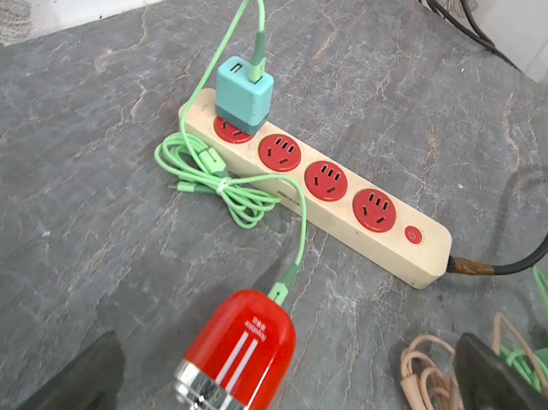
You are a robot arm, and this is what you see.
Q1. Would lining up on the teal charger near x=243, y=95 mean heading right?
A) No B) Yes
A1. A

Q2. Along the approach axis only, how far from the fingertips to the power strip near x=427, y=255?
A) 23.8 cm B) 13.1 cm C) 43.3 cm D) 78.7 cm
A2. B

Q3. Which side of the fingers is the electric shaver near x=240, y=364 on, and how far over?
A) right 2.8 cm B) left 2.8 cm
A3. B

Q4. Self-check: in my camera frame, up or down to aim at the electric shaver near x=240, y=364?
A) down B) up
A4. A

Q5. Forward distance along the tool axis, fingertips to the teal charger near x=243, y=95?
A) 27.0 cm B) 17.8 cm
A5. B

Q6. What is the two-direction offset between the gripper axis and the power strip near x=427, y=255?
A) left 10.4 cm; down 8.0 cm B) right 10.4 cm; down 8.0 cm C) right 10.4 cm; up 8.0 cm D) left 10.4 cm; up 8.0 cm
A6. B

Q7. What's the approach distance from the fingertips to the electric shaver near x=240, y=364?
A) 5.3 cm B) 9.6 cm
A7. A

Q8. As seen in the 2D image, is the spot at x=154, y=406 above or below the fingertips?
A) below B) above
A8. A

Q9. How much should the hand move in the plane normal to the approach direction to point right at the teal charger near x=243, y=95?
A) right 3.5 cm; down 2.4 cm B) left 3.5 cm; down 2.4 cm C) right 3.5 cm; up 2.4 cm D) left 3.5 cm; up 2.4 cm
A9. D

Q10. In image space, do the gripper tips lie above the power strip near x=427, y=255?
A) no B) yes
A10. A

